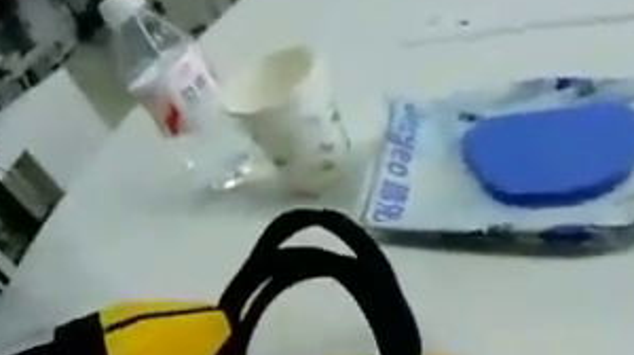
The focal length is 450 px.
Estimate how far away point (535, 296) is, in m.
0.191
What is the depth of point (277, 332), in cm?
22.8
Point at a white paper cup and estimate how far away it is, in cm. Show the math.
Position in the image: (299, 110)
Edges: (259, 147), (330, 90)
Apparent size = √((330 - 259)² + (147 - 90)²) = 91 px
Real size ≈ 5.5 cm
Depth = focal length × real size / apparent size = 450 × 5.5 / 91 = 27.2 cm
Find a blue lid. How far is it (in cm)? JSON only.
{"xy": [556, 155], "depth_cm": 23.1}
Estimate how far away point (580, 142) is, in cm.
23.1
